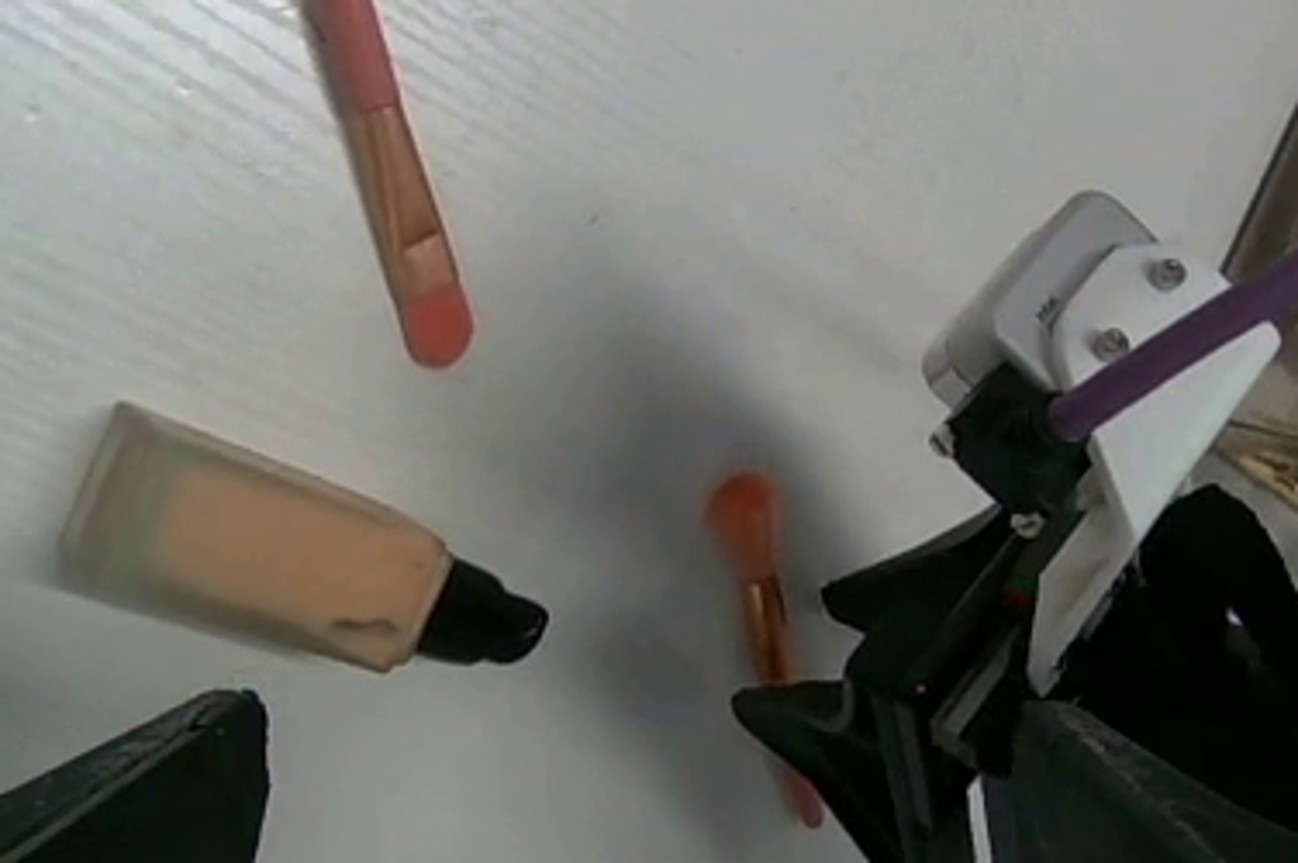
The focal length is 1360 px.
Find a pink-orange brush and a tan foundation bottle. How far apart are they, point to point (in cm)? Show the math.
Pink-orange brush: pixel (388, 163), depth ~ 27.8 cm
Tan foundation bottle: pixel (191, 526), depth ~ 25.3 cm
Offset across the image ~ 8.2 cm
Depth offset = 27.8 - 25.3 = 2.5 cm
Total distance = sqrt(offset across the image**2 + depth offset**2) = sqrt(8.2**2 + 2.5**2) = 8.6 cm
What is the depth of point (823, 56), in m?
0.338
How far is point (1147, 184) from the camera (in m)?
0.419
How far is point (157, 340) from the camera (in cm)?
26.9
